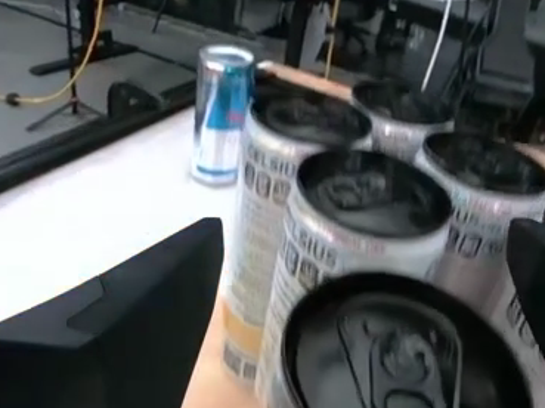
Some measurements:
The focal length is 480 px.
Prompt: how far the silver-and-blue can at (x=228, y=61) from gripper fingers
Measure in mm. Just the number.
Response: 371

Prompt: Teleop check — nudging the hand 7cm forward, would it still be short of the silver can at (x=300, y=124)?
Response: yes

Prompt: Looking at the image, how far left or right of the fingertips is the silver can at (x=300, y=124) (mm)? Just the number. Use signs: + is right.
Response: -18

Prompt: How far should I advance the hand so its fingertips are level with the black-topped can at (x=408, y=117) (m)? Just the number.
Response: 0.121

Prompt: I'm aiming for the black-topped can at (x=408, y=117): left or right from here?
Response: right

